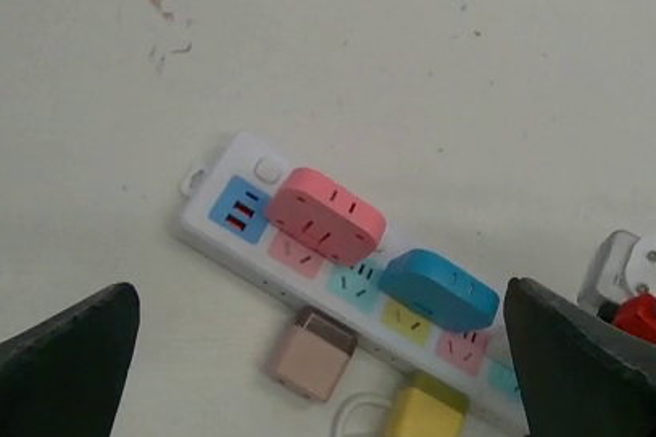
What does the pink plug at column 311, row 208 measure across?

66 millimeters

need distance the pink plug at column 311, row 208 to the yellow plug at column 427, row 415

151 millimeters

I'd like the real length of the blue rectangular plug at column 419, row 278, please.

70 millimeters

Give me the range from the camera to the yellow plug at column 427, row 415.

390 millimeters

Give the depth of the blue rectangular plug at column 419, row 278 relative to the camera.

362 millimeters

